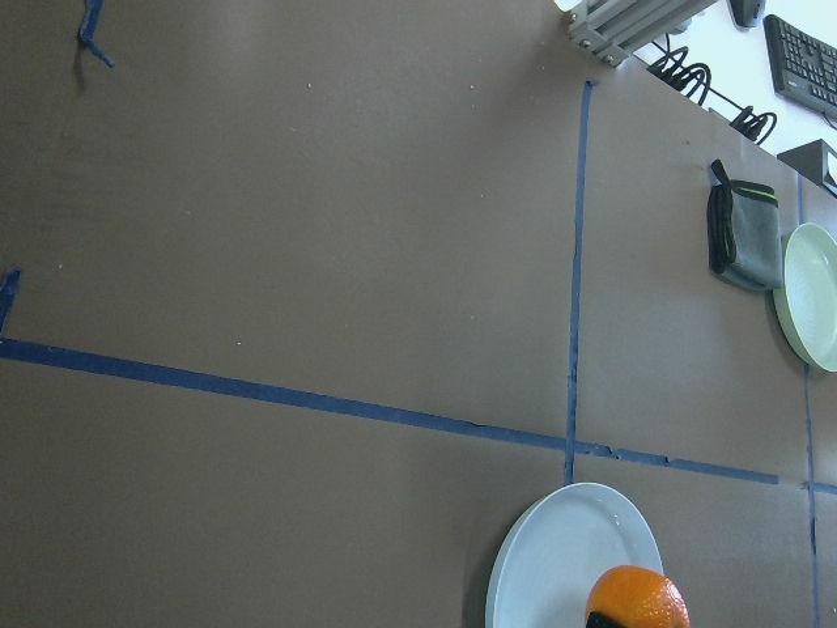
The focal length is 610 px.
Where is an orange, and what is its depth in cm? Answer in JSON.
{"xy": [634, 595], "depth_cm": 42.4}
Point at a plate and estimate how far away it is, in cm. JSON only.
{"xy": [806, 301], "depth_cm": 75.7}
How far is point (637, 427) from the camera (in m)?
0.55
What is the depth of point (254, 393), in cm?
36.5
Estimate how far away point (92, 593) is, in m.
0.30
